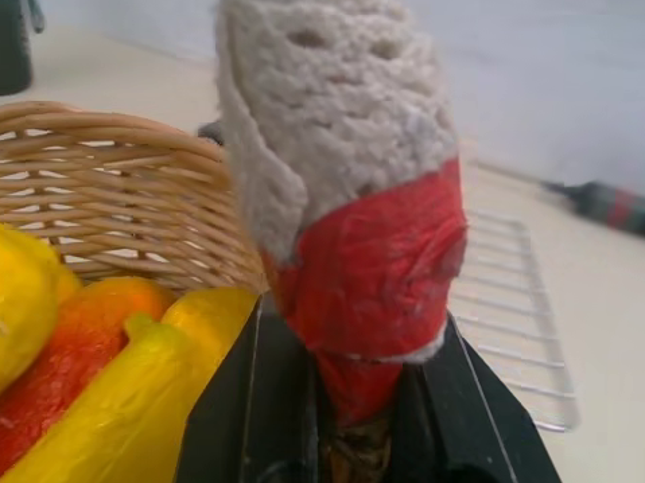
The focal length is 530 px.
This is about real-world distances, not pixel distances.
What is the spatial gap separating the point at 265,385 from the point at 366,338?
0.013m

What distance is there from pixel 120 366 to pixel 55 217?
109 millimetres

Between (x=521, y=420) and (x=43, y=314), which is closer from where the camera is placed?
(x=521, y=420)

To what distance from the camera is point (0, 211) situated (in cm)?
20.4

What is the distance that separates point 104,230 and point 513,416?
19.7cm

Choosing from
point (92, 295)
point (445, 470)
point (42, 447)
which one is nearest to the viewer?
point (445, 470)

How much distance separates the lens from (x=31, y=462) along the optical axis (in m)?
0.114

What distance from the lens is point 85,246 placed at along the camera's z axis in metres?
0.222

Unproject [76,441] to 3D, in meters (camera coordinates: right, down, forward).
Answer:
(-0.056, 0.046, 0.117)

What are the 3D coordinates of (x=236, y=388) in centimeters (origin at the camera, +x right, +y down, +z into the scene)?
(-1.0, 1.8, 6.3)

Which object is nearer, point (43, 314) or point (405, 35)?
point (405, 35)

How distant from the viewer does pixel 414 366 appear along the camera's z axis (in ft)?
0.215

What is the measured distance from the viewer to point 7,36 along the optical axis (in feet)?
1.509

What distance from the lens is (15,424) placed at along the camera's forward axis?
0.477 feet

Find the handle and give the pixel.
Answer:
(365, 277)

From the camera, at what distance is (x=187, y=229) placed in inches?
8.66

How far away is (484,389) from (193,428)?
3.5 cm

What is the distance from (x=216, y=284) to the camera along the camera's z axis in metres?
0.220
